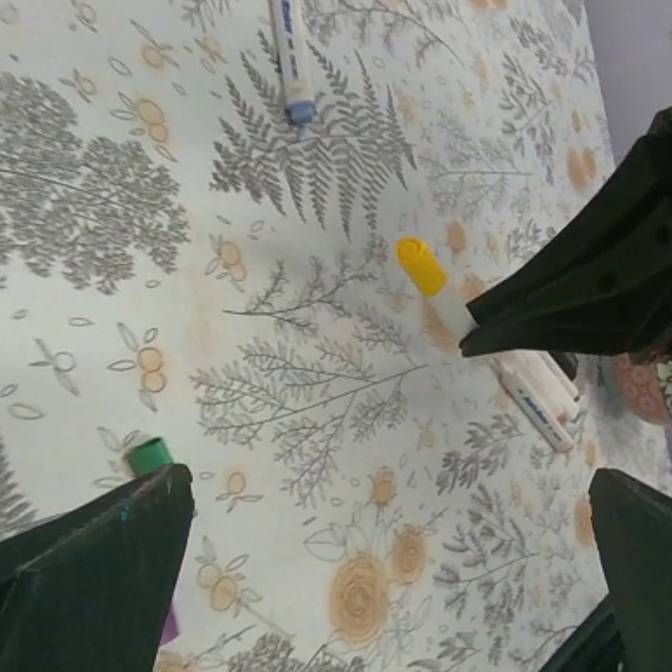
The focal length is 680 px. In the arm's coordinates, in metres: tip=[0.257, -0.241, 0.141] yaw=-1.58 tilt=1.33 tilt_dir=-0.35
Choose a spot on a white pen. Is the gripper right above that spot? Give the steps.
White pen: at (289, 21)
Spot straight below the gripper: (88, 517)
Error right in the image ≈ 0.055 m
Error up in the image ≈ 0.233 m
Image right, in the arm's axes = (cos(yaw), sin(yaw)) = (cos(-1.58), sin(-1.58)) = (-0.009, -1.000)
Image up, in the arm's axes = (-sin(yaw), cos(yaw)) = (1.000, -0.009)
Move = error right · image right + error up · image up = 0.055 · (-0.009, -1.000) + 0.233 · (1.000, -0.009) = (0.233, -0.057) m
Target = tip + move = (0.257, -0.241) + (0.233, -0.057) = (0.490, -0.298) m
Length of the move = √(0.233² + (-0.057)²) = 0.240 m
Lined up (within 0.02 m)? 0.240 ≥ 0.02, so no
